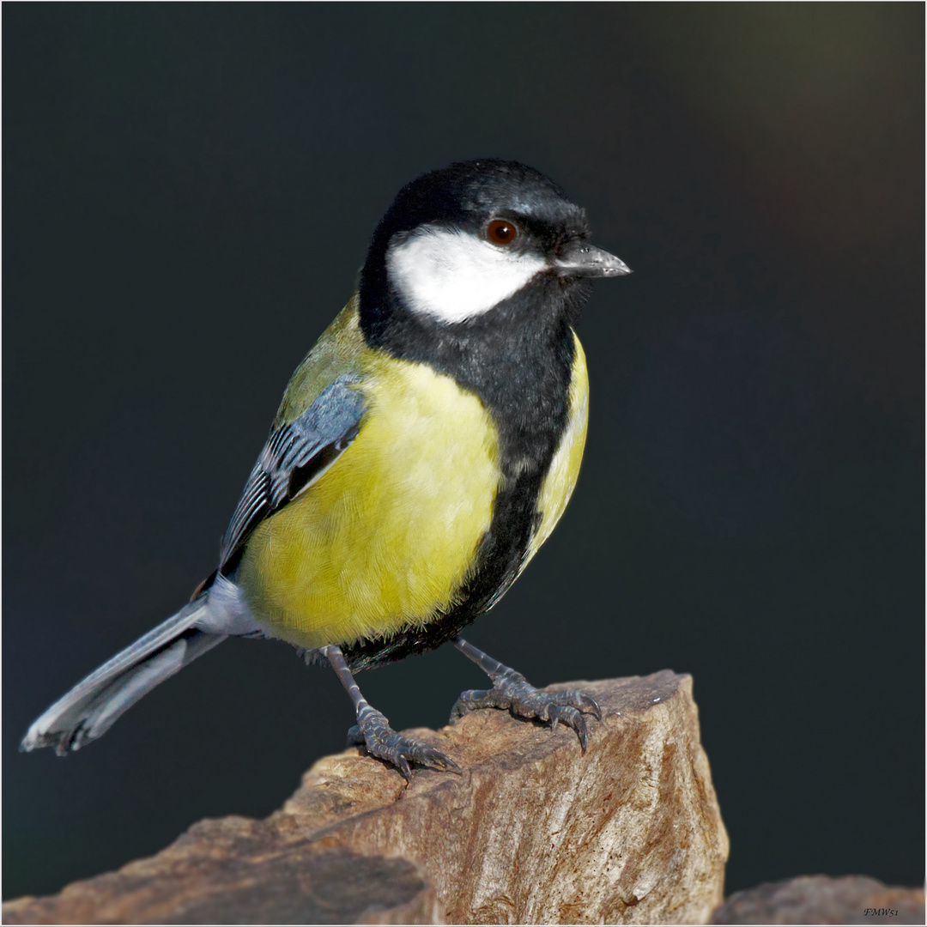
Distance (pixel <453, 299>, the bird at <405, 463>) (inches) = 1.1
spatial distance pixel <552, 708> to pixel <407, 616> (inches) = 1.3
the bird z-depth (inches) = 9.5
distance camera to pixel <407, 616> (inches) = 10.0
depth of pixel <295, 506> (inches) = 10.2
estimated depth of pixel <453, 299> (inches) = 9.7
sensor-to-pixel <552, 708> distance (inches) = 10.4
